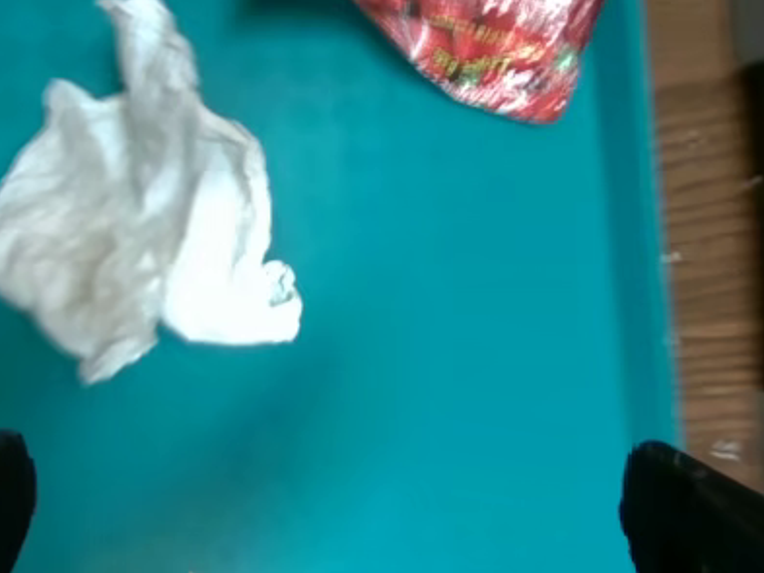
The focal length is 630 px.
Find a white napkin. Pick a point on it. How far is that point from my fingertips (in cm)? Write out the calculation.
Where the fingertips would meet: at (323, 466), depth ≈ 9.5 cm
White napkin: at (119, 234), depth ≈ 20.1 cm
Forward = object depth − fingertip depth = 20.1 − 9.5 = 10.6 cm
Right of the fingertips ≈ -6.6 cm
Down from the fingertips ≈ -3.7 cm
Distance = √(forward² + right² + down²) = √(10.6² + (-6.6)² + (-3.7)²) = 13.0 cm
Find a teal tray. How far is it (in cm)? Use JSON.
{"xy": [382, 455], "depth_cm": 23.9}
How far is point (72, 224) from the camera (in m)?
0.20
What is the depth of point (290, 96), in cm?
23.0
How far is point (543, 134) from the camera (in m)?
0.26
